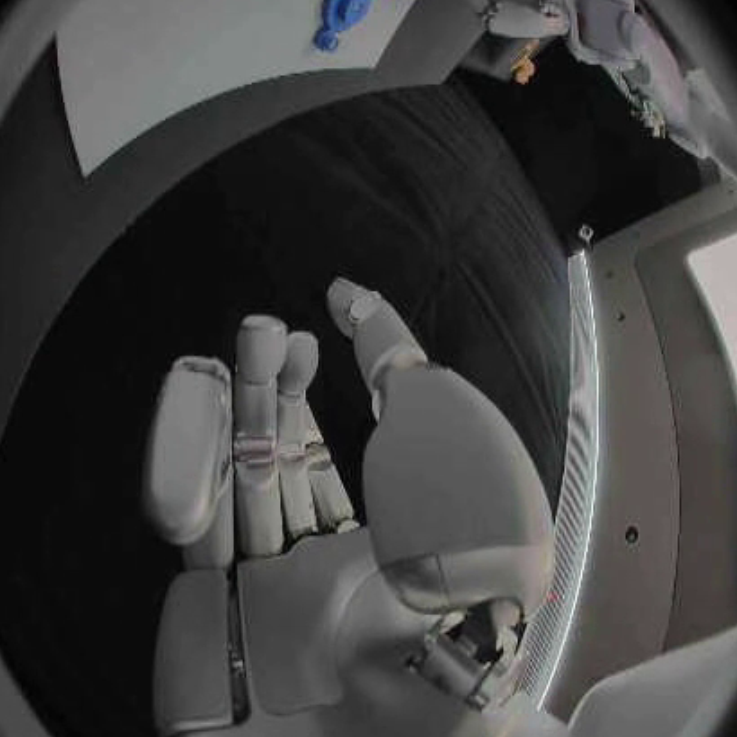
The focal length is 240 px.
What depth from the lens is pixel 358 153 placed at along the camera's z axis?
74.7 cm

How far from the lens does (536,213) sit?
1810mm

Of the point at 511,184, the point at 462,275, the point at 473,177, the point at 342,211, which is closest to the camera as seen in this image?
the point at 342,211

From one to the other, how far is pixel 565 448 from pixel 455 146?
170.6 cm

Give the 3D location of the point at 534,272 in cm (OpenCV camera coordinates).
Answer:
(117.1, -55.7, 143.6)

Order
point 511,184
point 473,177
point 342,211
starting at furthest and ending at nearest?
point 511,184 > point 473,177 > point 342,211

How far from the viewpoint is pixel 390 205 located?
781mm

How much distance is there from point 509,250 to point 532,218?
88.9cm

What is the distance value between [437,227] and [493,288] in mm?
387

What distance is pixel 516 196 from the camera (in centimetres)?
157.3

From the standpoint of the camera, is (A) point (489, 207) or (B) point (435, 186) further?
(A) point (489, 207)

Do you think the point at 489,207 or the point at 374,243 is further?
the point at 489,207

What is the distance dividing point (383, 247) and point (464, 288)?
0.401m

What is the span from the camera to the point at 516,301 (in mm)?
1185

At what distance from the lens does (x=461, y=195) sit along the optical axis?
107.1 centimetres

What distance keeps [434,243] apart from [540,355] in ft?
3.047

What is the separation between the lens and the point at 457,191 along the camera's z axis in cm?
105.8

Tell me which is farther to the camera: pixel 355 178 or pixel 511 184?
pixel 511 184

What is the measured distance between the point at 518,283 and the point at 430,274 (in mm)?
789

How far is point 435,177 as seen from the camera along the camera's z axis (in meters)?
0.981

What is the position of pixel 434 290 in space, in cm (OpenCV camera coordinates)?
(23.2, -22.3, 82.5)

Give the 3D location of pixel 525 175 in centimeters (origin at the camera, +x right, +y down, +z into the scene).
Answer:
(159.8, -159.2, 188.6)

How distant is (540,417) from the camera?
1.135 m
